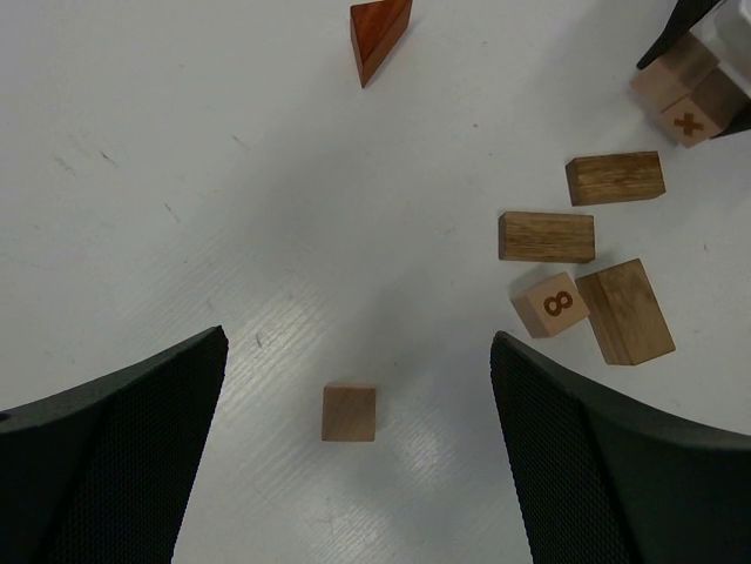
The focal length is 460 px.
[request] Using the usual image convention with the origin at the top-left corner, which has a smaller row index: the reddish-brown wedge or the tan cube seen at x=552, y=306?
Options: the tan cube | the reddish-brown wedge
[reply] the reddish-brown wedge
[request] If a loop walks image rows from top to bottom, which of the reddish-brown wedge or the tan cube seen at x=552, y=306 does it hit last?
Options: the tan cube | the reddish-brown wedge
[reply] the tan cube
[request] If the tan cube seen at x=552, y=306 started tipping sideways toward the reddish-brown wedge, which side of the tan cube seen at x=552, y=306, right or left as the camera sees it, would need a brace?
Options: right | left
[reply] left
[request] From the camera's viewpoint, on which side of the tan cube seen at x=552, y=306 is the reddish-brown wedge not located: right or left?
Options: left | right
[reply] right
